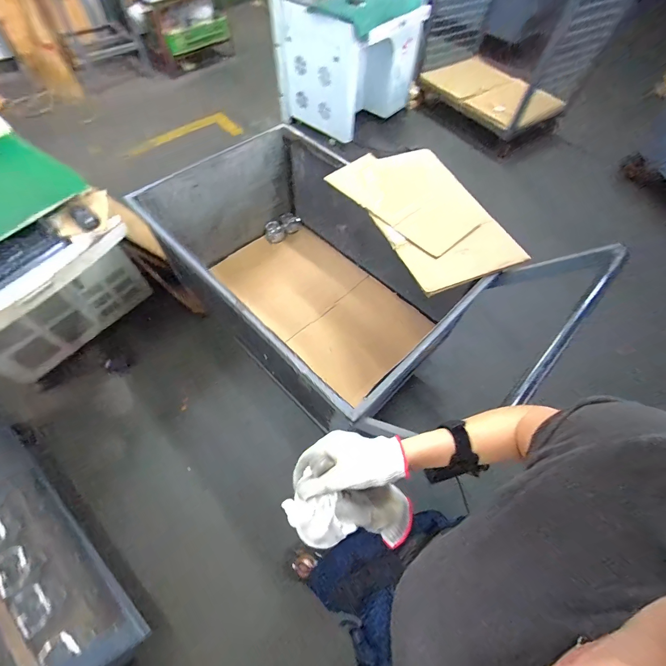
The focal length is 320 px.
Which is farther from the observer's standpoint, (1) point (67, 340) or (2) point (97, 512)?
(1) point (67, 340)

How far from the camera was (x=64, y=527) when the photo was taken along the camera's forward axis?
977 millimetres

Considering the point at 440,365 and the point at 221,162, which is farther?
the point at 440,365

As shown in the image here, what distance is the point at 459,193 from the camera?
1.206m

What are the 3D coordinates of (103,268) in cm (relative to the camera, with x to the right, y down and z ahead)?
(-105.6, -29.7, 148.4)

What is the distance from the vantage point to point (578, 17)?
74.00 inches

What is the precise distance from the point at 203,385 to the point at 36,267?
2.546ft

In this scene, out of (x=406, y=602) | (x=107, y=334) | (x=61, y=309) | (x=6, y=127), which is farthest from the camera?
(x=107, y=334)

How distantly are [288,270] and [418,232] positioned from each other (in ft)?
2.372

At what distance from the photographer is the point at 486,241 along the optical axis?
118.4 centimetres

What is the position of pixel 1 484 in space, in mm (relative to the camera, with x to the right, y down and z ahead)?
(-973, 444, 947)

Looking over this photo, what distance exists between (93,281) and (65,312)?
177mm

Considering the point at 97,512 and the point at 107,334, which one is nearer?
the point at 97,512

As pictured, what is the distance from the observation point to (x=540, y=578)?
0.700 ft

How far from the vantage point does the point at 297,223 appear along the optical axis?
1757 millimetres

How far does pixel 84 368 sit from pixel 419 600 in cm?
179.7

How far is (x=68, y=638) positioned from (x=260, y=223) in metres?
1.630

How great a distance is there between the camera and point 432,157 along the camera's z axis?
1256 millimetres

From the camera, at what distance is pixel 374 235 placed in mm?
1530

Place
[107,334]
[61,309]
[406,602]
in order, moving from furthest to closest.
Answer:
[107,334] > [61,309] > [406,602]

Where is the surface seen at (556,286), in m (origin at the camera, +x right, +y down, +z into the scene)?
(0.730, -0.151, 1.055)

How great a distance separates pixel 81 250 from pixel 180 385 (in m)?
0.729

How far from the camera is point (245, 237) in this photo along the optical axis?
1724mm
